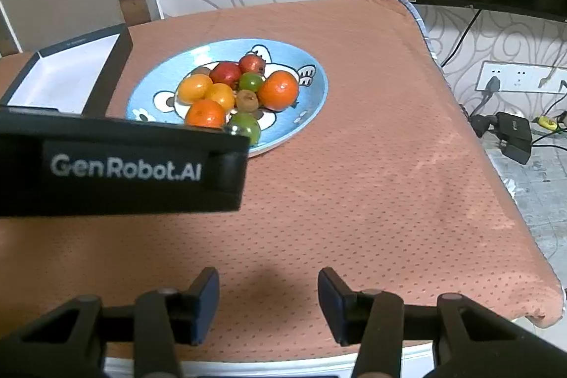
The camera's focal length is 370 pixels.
> Tell me the width of the orange fruit near (277, 93) in the real world. Measure in centimetres.
3.4
> Estimate depth: the orange fruit near (277, 93). Measure in centimetres.
34.1
